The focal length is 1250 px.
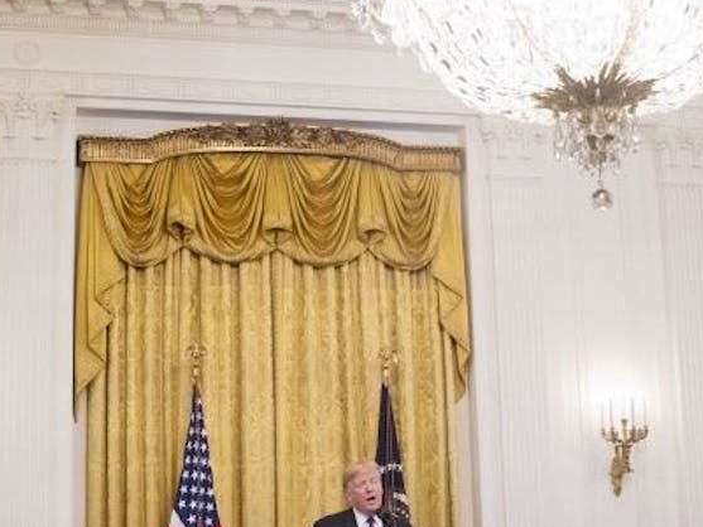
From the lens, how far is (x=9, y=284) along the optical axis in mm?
8309

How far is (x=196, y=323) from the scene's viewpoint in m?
8.78

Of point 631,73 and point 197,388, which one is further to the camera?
point 197,388

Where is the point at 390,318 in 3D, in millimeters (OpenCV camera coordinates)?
(284, 398, 9060)

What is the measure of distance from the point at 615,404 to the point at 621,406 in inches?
2.0

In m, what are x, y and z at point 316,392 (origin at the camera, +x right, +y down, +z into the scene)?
(-0.25, 0.91, 8.81)

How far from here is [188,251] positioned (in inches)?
348

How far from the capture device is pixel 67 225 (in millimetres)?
8593

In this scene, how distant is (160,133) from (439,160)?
6.76 feet

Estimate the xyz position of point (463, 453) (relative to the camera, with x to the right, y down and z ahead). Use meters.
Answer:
(0.82, 1.38, 9.07)

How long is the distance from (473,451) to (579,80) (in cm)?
471

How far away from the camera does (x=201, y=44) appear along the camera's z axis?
29.6 feet

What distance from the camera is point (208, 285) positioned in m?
8.82

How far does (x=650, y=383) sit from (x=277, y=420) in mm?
2787

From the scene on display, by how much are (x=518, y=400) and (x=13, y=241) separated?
367 cm

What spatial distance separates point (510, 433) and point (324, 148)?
7.99 ft

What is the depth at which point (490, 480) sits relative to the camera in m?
8.83

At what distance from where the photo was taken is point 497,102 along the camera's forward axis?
515 centimetres

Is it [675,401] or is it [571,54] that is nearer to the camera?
[571,54]

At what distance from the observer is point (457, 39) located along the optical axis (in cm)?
495

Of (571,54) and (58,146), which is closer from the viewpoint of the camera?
(571,54)
